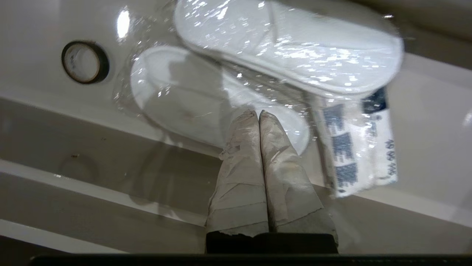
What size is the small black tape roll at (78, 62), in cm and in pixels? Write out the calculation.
Real size ~ 6.8 cm
Opposite edges: (62, 62), (108, 62)
Apparent size = 108 - 62 = 46 px
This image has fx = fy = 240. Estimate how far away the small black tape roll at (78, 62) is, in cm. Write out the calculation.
Distance = focal length * real size / apparent size = 240 * 6.8 / 46 = 35.5 cm
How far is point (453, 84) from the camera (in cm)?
31.9
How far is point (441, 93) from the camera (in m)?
0.32
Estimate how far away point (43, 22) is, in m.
0.34
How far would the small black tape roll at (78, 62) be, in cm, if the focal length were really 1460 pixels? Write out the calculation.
Distance = focal length * real size / apparent size = 1460 * 6.8 / 46 = 215.8 cm
